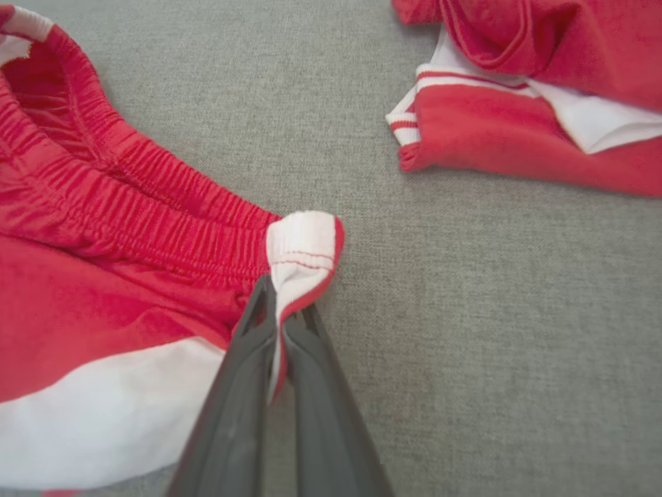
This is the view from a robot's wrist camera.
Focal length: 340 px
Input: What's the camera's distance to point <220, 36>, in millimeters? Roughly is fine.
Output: 173 mm.
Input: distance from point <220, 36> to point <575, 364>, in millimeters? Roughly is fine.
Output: 206 mm.
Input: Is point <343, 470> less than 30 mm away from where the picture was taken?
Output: No.
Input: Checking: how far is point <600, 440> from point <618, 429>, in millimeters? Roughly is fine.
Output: 6 mm.
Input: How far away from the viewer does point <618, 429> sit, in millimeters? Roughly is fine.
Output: 93 mm.
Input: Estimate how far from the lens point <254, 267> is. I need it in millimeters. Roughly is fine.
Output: 109 mm.
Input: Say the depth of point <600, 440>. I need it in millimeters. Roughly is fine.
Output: 92 mm.
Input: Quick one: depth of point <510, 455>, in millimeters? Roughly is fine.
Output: 91 mm.
